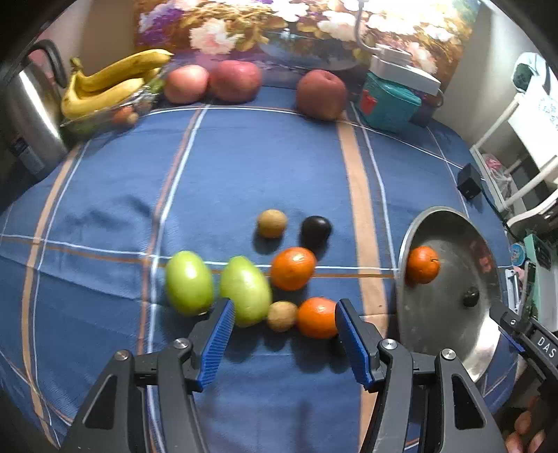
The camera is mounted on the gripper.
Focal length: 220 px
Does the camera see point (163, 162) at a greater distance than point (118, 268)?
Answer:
Yes.
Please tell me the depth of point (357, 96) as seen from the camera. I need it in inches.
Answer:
12.0
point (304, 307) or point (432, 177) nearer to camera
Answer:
point (304, 307)
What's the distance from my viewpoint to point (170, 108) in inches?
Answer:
9.6
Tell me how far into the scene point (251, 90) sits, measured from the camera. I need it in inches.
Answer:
9.7
